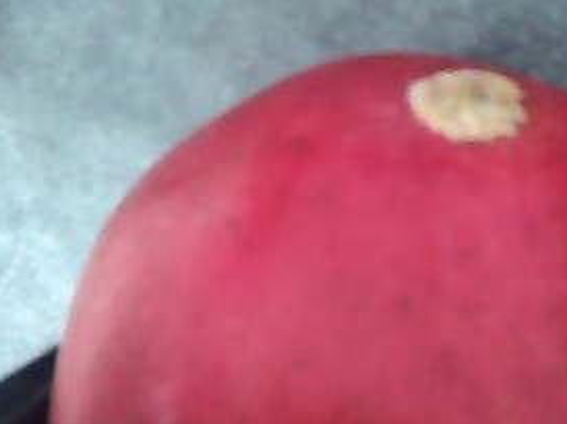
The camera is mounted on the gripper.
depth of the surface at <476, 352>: 7.2 centimetres
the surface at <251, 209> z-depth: 8.2 centimetres
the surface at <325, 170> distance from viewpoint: 8.2 centimetres
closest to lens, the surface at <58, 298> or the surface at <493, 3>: the surface at <493, 3>
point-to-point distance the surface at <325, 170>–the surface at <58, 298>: 10.2 centimetres
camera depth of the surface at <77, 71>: 15.3 centimetres
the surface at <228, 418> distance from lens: 7.4 centimetres
